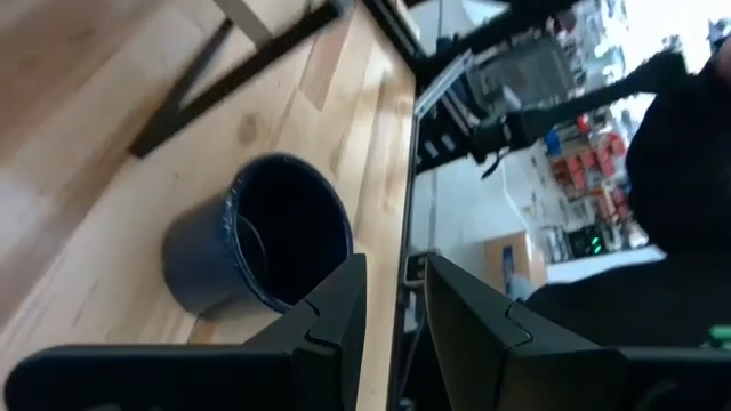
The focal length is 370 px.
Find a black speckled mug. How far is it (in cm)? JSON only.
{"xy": [259, 241], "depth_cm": 30.6}
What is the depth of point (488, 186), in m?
3.733
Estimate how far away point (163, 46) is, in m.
0.287
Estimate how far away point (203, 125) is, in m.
0.297
